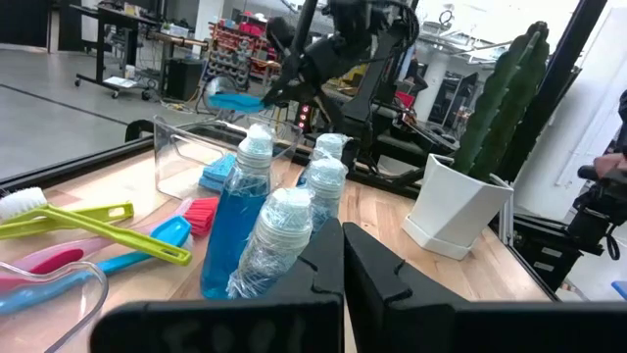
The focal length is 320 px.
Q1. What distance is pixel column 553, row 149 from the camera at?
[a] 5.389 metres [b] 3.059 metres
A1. [b]

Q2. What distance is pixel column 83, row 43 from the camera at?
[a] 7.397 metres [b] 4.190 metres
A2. [b]

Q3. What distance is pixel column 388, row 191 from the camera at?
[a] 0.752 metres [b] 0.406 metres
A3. [a]

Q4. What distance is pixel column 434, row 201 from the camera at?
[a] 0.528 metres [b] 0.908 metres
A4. [a]

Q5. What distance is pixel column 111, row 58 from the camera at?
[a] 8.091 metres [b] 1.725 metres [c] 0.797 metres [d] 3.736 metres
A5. [d]

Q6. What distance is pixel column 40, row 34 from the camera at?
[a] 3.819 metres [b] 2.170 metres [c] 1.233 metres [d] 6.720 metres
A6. [a]

